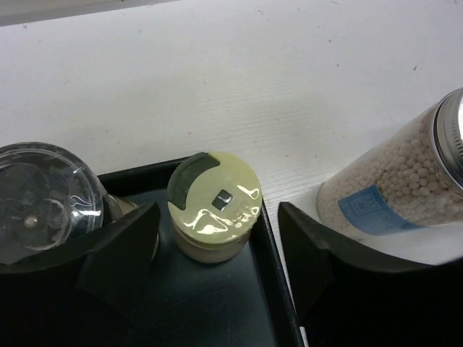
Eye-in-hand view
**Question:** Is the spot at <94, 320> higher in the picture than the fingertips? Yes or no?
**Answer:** No

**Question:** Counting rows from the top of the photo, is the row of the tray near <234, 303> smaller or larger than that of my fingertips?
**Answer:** Larger

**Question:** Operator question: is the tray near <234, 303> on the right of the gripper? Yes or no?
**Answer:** Yes

